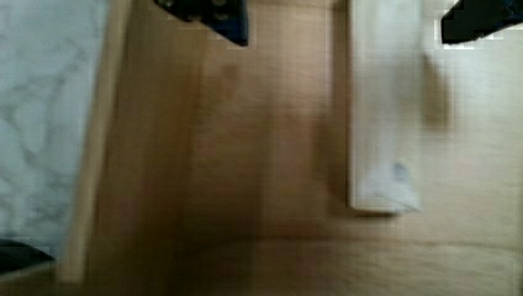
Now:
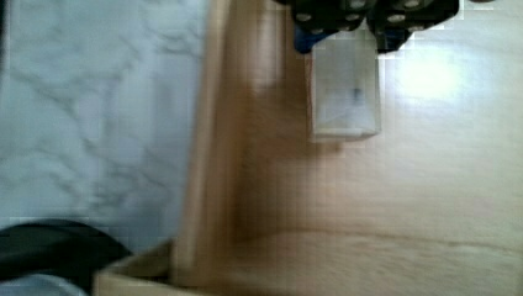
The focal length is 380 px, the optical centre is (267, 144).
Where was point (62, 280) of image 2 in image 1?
out of view
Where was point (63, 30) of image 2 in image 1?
[8, 34]
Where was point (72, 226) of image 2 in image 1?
[6, 244]
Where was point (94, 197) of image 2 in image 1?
[32, 212]
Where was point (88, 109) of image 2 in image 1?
[29, 116]
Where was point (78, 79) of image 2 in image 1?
[20, 85]
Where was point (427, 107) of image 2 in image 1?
hidden
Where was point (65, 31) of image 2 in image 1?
[10, 36]
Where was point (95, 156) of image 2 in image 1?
[35, 166]
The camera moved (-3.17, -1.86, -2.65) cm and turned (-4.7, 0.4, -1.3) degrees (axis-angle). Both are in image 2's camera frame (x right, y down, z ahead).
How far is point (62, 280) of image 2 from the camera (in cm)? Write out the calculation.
In image 1: out of view, so can't triangulate
Depth by eye ≈ 25.8 cm
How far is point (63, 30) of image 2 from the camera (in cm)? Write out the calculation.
In image 1: (8, 34)
Lens distortion: small
Without the rotation = (8, 34) rotated by (4.7, -0.4, 1.3) degrees = (0, -7)
Shift in x = 0 − 63 = -63 px
Pixels from centre = 0 − 267 = -267 px
Depth = (focal length × move right − pixels from centre × move ahead) ÷ shift = (380 × (-3.17) − (-267) × (-2.65)) ÷ (-63) = (-1204.6 − 707.55) ÷ (-63) = -1912.15 ÷ (-63) = 30.4 cm
